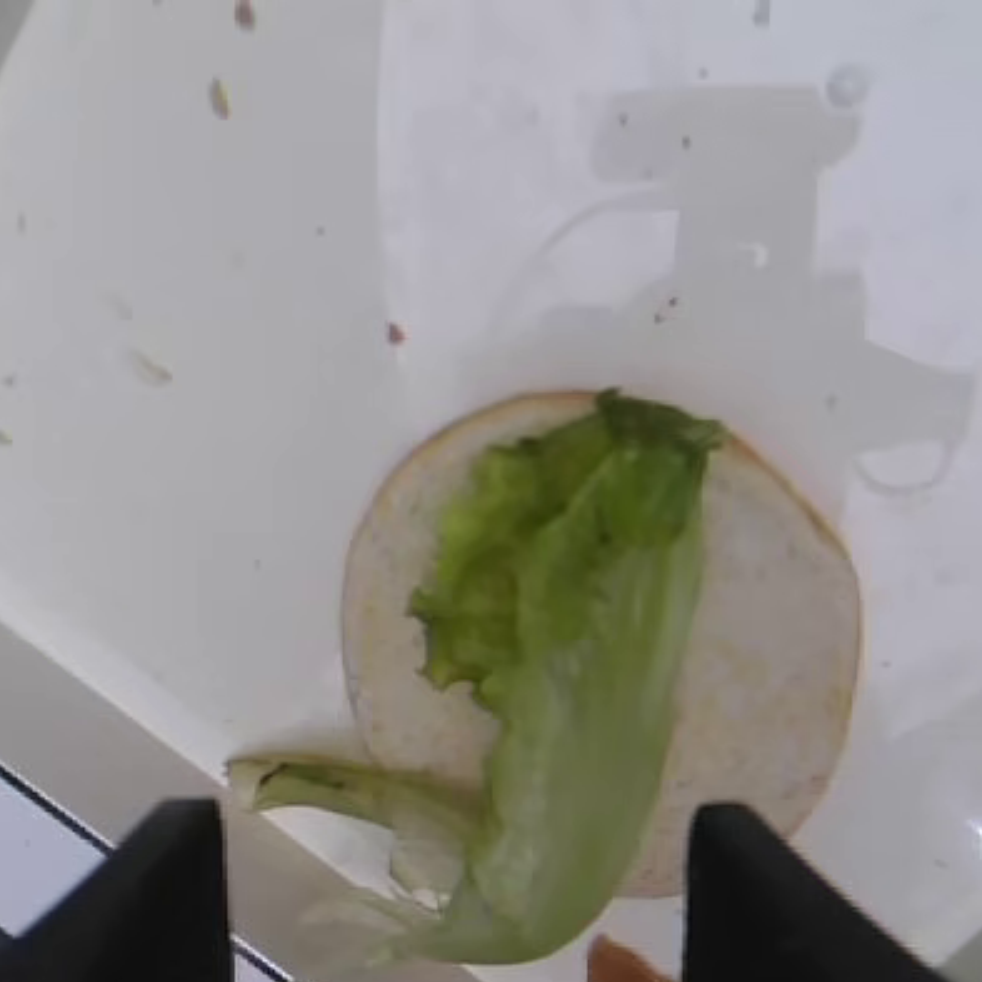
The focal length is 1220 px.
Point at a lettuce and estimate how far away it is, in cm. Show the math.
Pixel: (555, 605)
Edges: (417, 592), (659, 786)
Apparent span = √((659 − 417)² + (786 − 592)²) = 310 px
True span ≈ 5.0 cm
Distance from the camera = focal length × true span / apparent span = 1220 × 5.0 / 310 = 19.7 cm
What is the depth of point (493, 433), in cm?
20.5
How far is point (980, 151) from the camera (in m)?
0.186
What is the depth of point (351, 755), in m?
0.242
